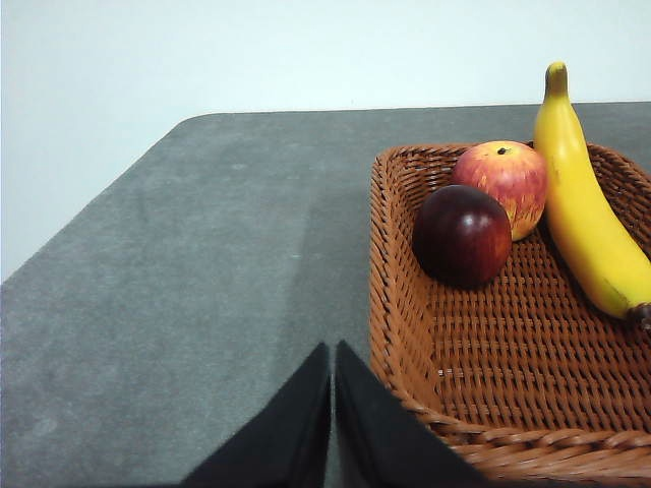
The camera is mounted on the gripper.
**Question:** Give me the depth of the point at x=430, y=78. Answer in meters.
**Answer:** Depth: 0.671 m.

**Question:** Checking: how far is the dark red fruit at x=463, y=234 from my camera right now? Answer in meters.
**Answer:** Roughly 0.286 m from the viewpoint.

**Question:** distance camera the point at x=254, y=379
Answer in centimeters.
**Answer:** About 26.6 cm.

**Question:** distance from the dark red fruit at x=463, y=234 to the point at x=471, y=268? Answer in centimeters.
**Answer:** Roughly 2.4 cm in a straight line.

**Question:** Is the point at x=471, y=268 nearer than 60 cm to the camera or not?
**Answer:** Yes.

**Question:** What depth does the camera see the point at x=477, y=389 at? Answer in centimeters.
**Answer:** Roughly 24.6 cm from the viewpoint.

